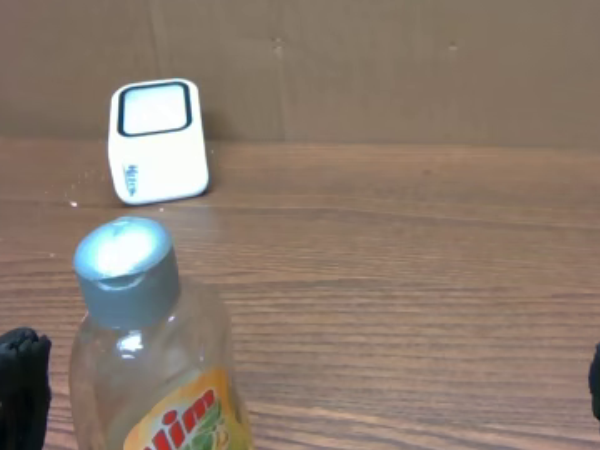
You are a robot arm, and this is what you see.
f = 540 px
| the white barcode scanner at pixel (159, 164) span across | 8.6 cm |
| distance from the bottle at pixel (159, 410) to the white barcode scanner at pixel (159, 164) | 35.8 cm |
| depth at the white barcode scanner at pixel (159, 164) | 51.1 cm |
